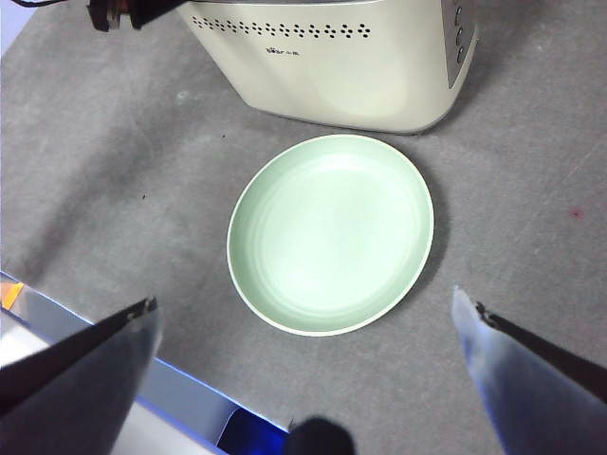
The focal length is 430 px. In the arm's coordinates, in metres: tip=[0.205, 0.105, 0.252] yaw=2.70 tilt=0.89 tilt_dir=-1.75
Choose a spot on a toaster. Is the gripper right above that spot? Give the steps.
Toaster: pixel (377, 65)
Spot straight below the gripper: (400, 396)
Error right in the picture ~ 0.017 m, after correcting for the viewing angle (in raw pixels, the point is left of the landing spot)
Error up in the picture ~ 0.225 m
Picture right, in the arm's axes = (cos(yaw), sin(yaw)) = (cos(2.70), sin(2.70)) = (-0.904, 0.427)
Picture up, in the arm's axes = (-sin(yaw), cos(yaw)) = (-0.427, -0.904)
Move = error right * picture right + error up * picture up = 0.017 * (-0.904, 0.427) + 0.225 * (-0.427, -0.904) = (-0.111, -0.196) m
Target = tip + move = (0.205, 0.105) + (-0.111, -0.196) = (0.094, -0.091) m
Distance to move = sqrt((-0.111)**2 + (-0.196)**2) = 0.225 m
Lined up (within 0.02 m)? 0.225 >= 0.02, so no
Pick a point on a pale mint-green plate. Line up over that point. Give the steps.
Pale mint-green plate: pixel (332, 225)
Spot straight below the gripper: (400, 396)
Error right in the picture ~ -0.049 m
Error up in the picture ~ 0.153 m
Picture right, in the arm's axes = (cos(yaw), sin(yaw)) = (cos(2.70), sin(2.70)) = (-0.904, 0.427)
Picture up, in the arm's axes = (-sin(yaw), cos(yaw)) = (-0.427, -0.904)
Move = error right * picture right + error up * picture up = -0.049 * (-0.904, 0.427) + 0.153 * (-0.427, -0.904) = (-0.021, -0.159) m
Target = tip + move = (0.205, 0.105) + (-0.021, -0.159) = (0.184, -0.054) m
Distance to move = sqrt((-0.021)**2 + (-0.159)**2) = 0.160 m
Lined up to begin with (within 0.02 m)? 0.160 >= 0.02, so no
